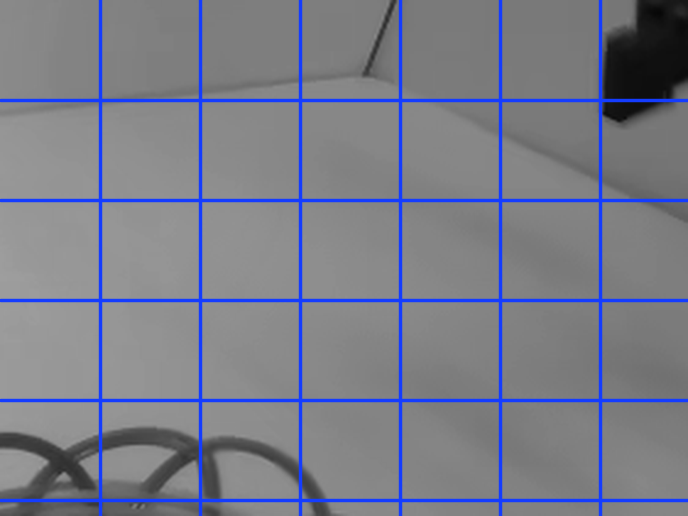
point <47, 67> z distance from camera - 0.65 m
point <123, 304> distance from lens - 0.52 m
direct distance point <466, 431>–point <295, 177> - 0.22 m
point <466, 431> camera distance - 0.52 m
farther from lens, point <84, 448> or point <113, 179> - point <113, 179>
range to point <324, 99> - 0.85 m
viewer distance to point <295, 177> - 0.71 m
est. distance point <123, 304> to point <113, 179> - 0.12 m
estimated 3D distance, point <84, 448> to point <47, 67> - 0.35 m
